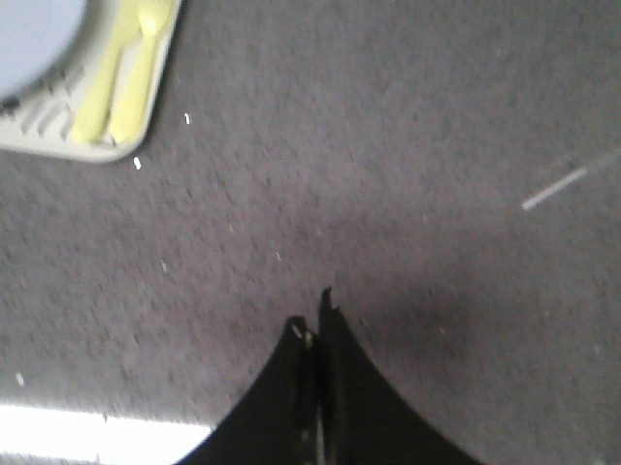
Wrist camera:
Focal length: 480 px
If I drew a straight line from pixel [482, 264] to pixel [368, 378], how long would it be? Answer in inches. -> 13 inches.
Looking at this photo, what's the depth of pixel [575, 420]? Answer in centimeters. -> 36 centimeters.
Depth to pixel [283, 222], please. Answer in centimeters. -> 37 centimeters.
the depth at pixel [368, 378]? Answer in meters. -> 0.08 meters.
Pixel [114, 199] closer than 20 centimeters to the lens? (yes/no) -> No.
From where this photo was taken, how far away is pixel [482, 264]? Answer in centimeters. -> 38 centimeters.
